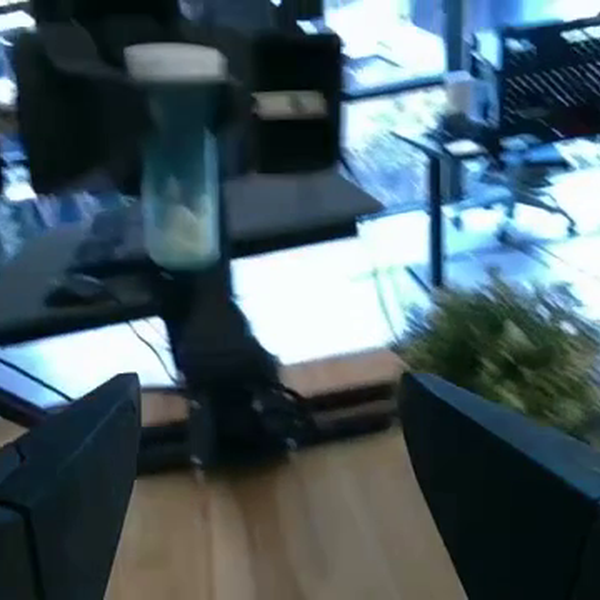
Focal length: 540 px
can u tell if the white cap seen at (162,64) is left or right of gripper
left
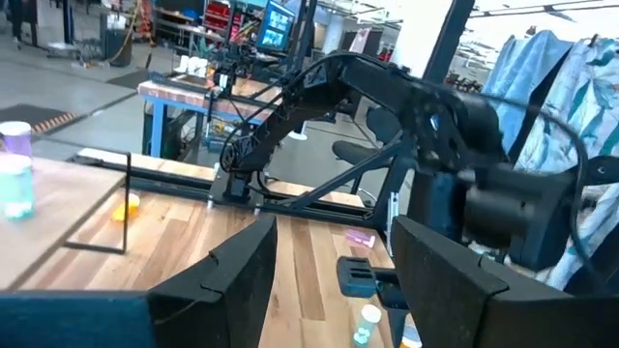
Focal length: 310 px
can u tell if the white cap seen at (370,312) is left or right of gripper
right
